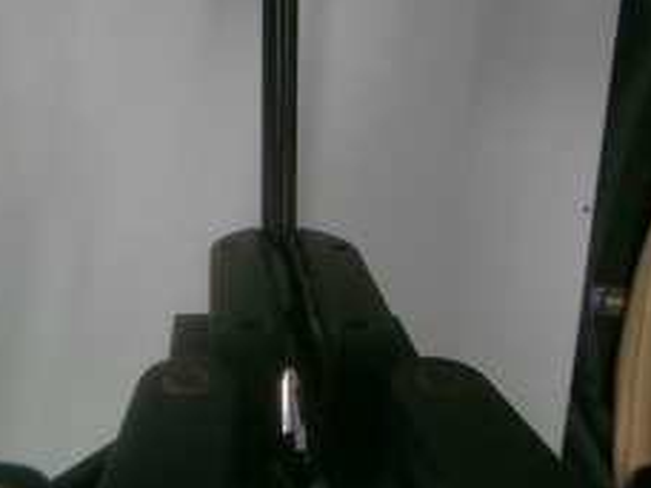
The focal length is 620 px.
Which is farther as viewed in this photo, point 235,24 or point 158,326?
point 235,24

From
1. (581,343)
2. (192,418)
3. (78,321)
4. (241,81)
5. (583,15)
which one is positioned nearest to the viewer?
(192,418)

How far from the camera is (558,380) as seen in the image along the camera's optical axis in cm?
20.9

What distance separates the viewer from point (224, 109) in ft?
0.636

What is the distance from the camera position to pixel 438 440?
2.52 inches

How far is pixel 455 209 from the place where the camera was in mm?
209

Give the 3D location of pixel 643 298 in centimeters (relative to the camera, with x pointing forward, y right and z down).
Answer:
(27.8, 12.8, 2.2)

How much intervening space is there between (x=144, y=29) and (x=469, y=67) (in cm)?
10.9

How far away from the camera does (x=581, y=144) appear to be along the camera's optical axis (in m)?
0.224

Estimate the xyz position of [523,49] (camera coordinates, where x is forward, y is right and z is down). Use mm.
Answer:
(226, 66, -67)

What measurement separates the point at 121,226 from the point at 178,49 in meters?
0.060

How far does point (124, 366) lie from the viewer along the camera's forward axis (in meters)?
0.173

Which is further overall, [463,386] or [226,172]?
[226,172]

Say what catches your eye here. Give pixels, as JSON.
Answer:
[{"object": "rod", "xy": [278, 61]}]

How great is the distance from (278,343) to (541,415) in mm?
151

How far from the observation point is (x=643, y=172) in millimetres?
300

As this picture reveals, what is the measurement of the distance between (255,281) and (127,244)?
0.100m

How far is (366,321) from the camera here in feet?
0.275
